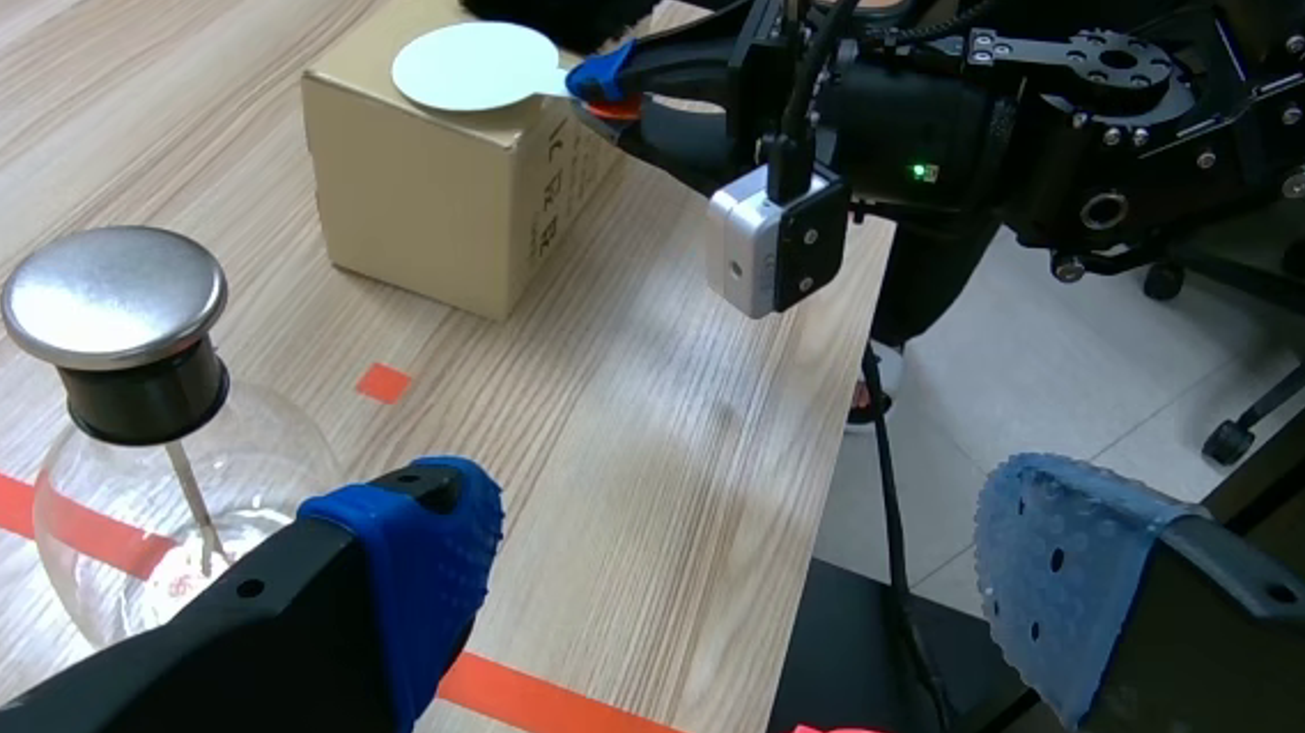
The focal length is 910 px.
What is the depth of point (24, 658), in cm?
31.4
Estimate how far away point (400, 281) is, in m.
0.44
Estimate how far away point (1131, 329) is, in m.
1.68
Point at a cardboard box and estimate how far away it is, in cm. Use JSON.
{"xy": [446, 205], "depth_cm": 39.7}
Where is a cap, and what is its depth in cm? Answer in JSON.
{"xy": [116, 304], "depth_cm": 21.7}
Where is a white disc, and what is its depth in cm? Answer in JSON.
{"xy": [462, 67], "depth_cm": 38.8}
